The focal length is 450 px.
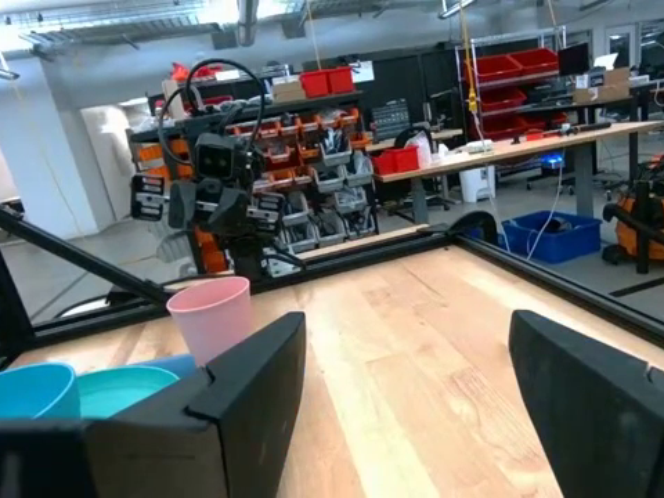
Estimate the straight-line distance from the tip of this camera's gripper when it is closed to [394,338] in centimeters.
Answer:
41.4

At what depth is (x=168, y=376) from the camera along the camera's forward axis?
47.2 centimetres

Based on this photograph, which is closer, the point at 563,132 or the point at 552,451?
the point at 552,451

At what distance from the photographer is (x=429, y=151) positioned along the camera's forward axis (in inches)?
95.48

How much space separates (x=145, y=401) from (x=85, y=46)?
19.062 ft

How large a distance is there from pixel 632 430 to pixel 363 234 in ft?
7.710

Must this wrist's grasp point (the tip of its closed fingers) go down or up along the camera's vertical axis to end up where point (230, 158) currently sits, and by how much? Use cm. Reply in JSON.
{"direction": "up", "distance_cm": 13.2}

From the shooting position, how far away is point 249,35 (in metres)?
4.741

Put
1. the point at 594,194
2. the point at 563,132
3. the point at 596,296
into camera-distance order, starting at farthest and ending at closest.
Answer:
the point at 594,194
the point at 563,132
the point at 596,296

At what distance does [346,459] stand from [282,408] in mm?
289

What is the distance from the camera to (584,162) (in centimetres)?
290.3

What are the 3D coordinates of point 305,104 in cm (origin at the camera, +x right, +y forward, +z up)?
(-12.7, 219.4, 70.2)

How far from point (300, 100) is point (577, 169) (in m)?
1.978

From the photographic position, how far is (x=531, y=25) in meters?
4.817

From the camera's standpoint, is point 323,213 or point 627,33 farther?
point 627,33

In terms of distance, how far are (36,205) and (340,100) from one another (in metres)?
4.224

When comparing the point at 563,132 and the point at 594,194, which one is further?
the point at 594,194

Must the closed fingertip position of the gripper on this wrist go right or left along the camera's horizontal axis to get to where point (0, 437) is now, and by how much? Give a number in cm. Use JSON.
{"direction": "left", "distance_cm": 4.4}

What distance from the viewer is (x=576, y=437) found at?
0.250 ft

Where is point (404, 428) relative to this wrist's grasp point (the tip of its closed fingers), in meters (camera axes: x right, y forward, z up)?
(0.042, 0.254, -0.128)

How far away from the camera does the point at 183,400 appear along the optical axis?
0.212 feet

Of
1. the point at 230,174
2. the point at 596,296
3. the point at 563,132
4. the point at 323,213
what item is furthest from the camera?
the point at 563,132

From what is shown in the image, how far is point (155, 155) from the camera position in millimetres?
2634

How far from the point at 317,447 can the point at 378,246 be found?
0.494 metres

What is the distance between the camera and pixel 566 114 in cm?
342.9

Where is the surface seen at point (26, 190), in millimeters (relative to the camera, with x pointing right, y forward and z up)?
(-3214, 4937, 622)

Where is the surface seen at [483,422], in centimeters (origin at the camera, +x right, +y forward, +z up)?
(12.1, 34.9, -13.9)
